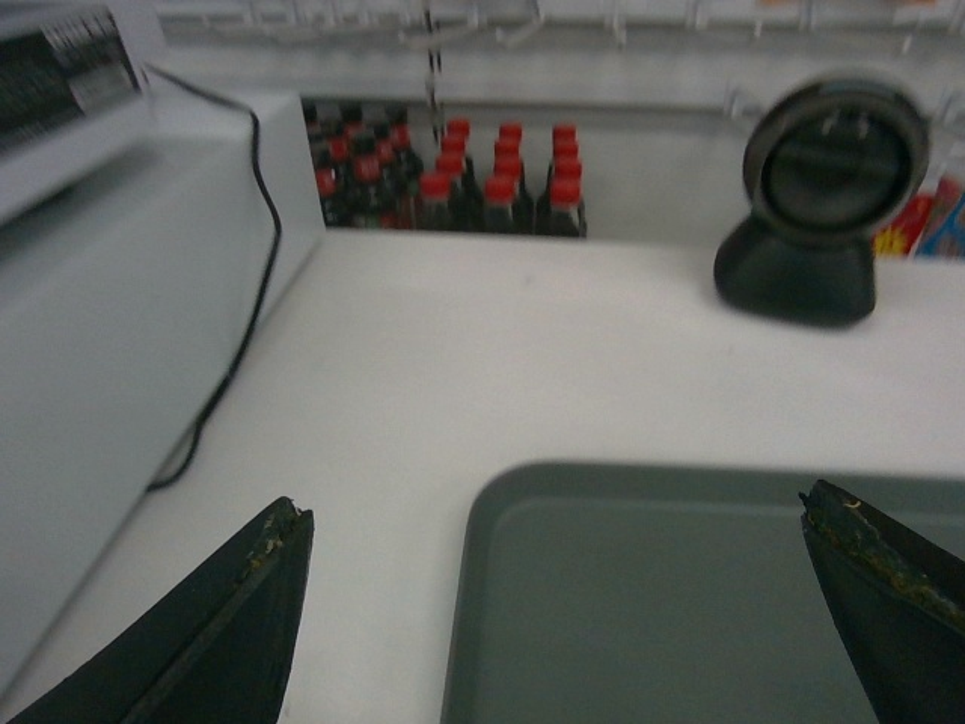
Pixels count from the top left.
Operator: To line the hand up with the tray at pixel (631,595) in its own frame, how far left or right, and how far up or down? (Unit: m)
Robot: Right by 0.046 m; down by 0.124 m
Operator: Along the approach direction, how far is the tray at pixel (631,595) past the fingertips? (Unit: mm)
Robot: Approx. 84 mm
